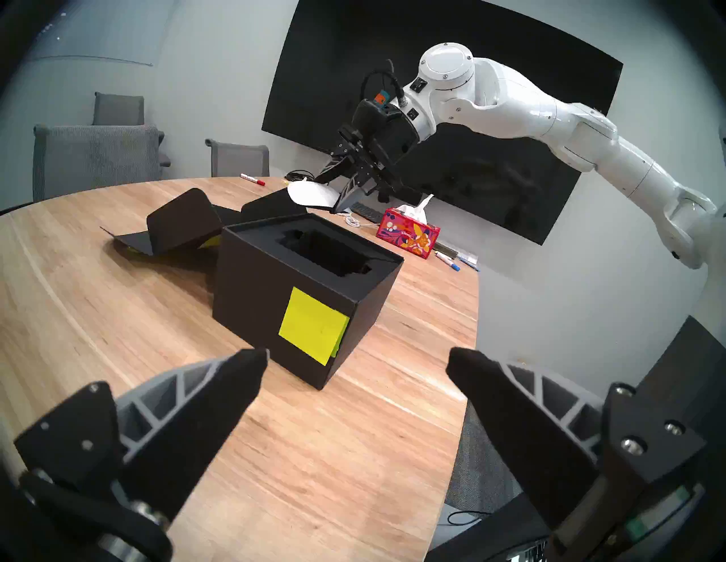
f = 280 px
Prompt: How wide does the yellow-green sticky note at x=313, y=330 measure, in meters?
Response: About 0.083 m.

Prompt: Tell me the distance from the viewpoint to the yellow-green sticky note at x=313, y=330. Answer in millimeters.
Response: About 354 mm.

